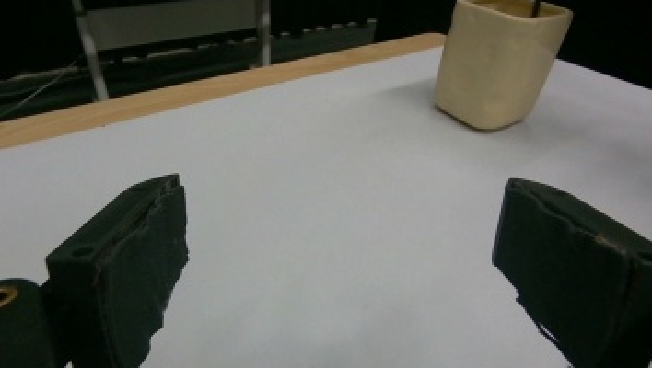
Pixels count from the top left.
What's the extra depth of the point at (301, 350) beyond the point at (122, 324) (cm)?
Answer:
By about 13.9cm.
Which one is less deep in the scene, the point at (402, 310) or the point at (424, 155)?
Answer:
The point at (402, 310).
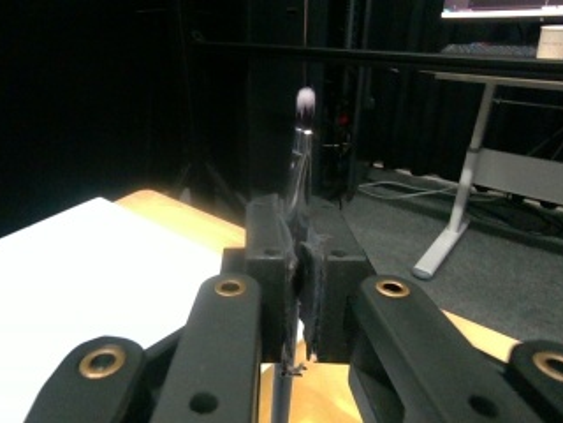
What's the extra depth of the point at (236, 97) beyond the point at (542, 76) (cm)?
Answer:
By about 67.1cm.
